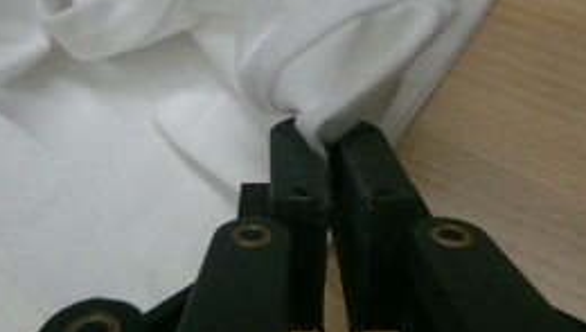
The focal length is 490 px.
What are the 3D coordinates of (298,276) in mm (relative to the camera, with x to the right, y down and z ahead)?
(1, 17, 78)

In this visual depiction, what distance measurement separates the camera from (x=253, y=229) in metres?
0.07

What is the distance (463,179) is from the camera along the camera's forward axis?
0.427ft

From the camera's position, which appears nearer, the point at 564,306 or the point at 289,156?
the point at 289,156

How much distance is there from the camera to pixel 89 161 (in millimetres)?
142

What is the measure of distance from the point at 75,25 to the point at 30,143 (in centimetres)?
4.2

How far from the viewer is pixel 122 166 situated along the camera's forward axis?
0.14 meters

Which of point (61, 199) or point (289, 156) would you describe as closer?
point (289, 156)

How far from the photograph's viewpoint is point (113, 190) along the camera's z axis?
0.14 m

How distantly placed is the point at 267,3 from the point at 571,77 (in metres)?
0.09

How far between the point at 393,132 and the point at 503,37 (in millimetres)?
47

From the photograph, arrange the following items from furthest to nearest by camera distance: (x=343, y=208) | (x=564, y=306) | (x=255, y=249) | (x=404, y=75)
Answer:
(x=404, y=75) > (x=564, y=306) > (x=343, y=208) > (x=255, y=249)

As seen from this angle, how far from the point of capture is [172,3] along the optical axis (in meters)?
0.13

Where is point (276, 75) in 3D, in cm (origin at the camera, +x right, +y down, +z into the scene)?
(-0.4, -1.9, 10.0)

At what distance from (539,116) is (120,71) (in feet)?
0.41

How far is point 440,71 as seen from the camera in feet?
0.47

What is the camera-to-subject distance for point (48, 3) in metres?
0.15

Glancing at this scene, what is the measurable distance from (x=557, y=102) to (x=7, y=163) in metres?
0.16

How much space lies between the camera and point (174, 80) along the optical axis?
0.15m

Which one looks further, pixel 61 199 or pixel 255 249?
pixel 61 199

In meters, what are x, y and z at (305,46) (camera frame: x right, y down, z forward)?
(0.002, -0.024, 0.096)

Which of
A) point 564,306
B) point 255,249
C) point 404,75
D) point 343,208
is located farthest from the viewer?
point 404,75
